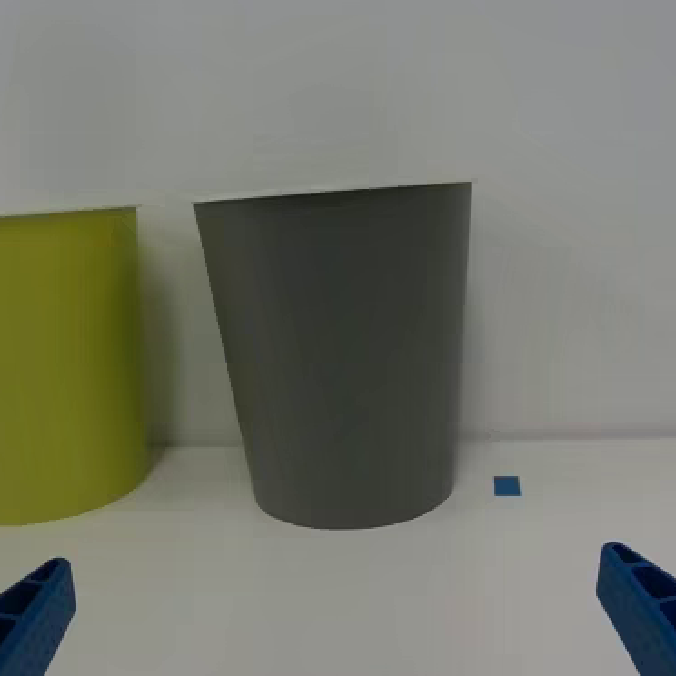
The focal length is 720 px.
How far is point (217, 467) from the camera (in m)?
0.632
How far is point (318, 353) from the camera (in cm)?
45.4
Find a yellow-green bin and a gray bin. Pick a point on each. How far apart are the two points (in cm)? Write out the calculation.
Yellow-green bin: at (22, 369), depth ≈ 50.2 cm
Gray bin: at (344, 349), depth ≈ 45.2 cm
Difference across the image ≈ 22.7 cm
Depth difference = 50.2 − 45.2 = 5.0 cm
Distance = √(difference across the image² + depth difference²) = √(22.7² + 5.0²) = 23.2 cm
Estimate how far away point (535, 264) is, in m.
0.613
